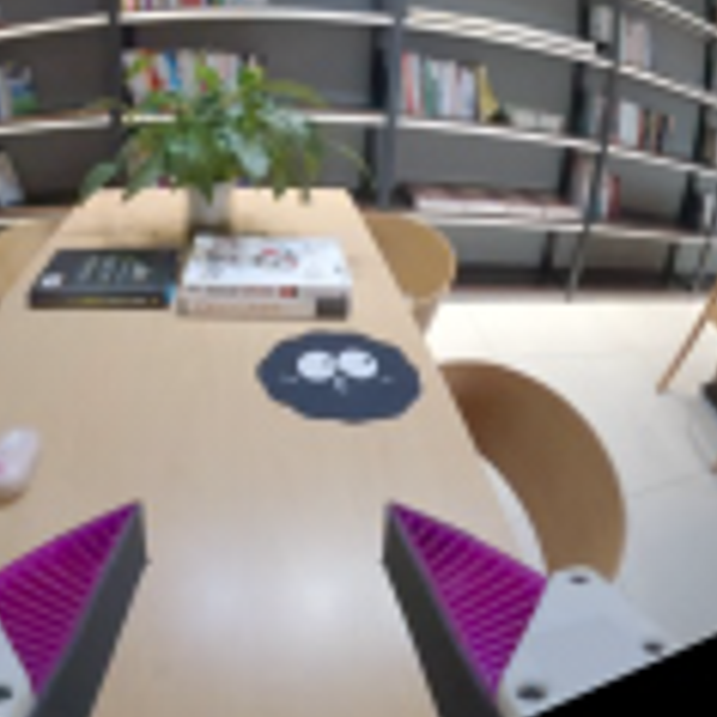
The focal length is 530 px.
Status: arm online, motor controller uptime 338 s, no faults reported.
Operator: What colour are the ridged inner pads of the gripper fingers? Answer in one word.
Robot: Purple
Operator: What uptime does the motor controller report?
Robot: The motor controller reports an uptime of 338 s.
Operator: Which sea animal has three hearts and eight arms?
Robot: An octopus
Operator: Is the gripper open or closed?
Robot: The gripper is open, with a wide gap between its two fingers.
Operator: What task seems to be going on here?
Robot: The open gripper seems to be reaching over the table, perhaps to pick up or move something on it, but it isn't holding anything yet.
Operator: How much is the distance from the light wooden table near (215, 537) to the spot at pixel (270, 355)? Answer in inches. Just the number.
Robot: 12
